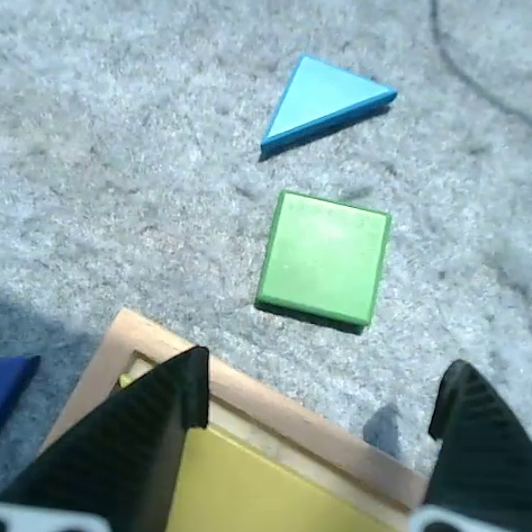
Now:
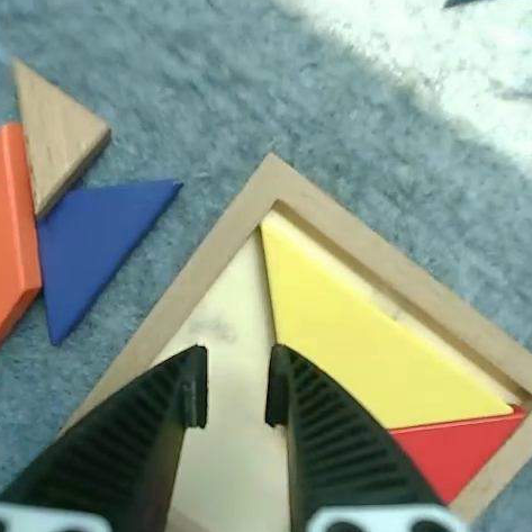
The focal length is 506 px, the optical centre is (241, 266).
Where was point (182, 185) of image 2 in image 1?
[41, 357]
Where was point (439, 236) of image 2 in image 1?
[301, 367]
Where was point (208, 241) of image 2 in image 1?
[65, 411]
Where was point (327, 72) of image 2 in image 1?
[166, 232]
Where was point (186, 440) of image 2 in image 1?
out of view
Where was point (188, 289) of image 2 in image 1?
hidden
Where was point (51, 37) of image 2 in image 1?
out of view
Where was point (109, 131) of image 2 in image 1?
out of view
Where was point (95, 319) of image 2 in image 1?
out of view
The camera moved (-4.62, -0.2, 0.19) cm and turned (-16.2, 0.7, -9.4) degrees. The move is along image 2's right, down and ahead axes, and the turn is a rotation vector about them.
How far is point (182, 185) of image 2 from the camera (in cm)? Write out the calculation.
Same point in image 1: (41, 357)
Lens distortion: small
With the camera's turn undone = (41, 357) rotated by (16.2, -0.7, 9.4) degrees = (34, 179)
Parallax in x = 34 - 182 = -148 px
Pixels from centre = 34 - 241 = -207 px
Depth = (focal length · move right - pixels from centre · move ahead) / parallax = (506 · (-4.62) - (-207) · 0.19) / (-148) = (-2337.72 - (-39.33)) / (-148) = -2298.39 / (-148) = 15.5 cm
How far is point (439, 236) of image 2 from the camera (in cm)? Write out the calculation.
Same point in image 1: (301, 367)
Lens distortion: small
With the camera's turn undone = (301, 367) rotated by (16.2, -0.7, 9.4) degrees = (288, 231)
Parallax in x = 288 - 439 = -151 px
Pixels from centre = 288 - 241 = 47 px
Depth = (focal length · move right - pixels from centre · move ahead) / parallax = (506 · (-4.62) - 47 · 0.19) / (-151) = (-2337.72 - 8.93) / (-151) = -2346.65 / (-151) = 15.5 cm
